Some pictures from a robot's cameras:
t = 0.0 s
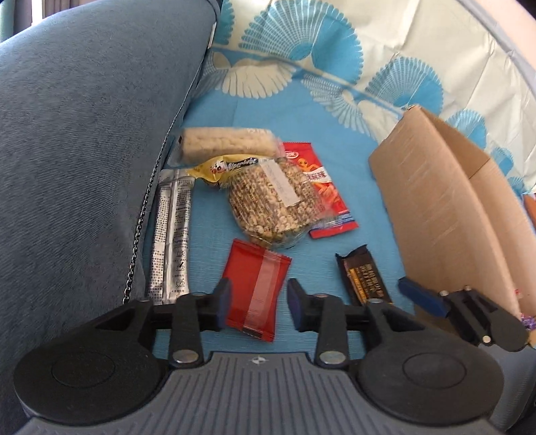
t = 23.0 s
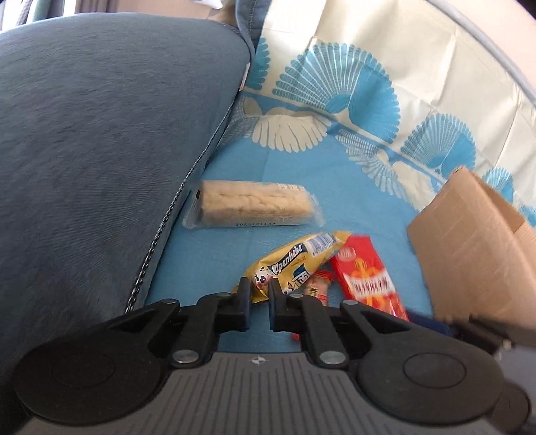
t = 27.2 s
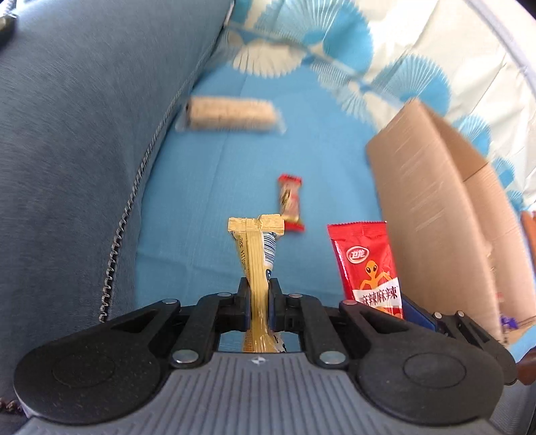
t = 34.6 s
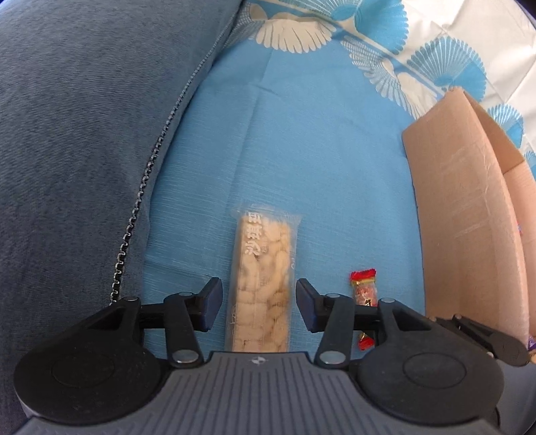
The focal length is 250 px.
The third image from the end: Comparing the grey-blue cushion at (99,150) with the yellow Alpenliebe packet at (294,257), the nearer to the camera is the grey-blue cushion.
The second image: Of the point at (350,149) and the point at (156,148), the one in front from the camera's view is the point at (156,148).
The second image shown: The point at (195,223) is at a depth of 216 mm.
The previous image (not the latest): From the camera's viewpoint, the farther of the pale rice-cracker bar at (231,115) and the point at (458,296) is the pale rice-cracker bar at (231,115).
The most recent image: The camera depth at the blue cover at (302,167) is 244 mm.
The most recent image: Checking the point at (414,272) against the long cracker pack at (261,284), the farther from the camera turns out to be the point at (414,272).
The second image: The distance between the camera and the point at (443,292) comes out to 228 mm.
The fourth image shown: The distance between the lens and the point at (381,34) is 358 mm.
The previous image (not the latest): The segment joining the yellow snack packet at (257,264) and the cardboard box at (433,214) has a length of 218 mm.
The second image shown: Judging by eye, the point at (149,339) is 63 mm from the camera.
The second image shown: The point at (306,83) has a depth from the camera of 392 mm.
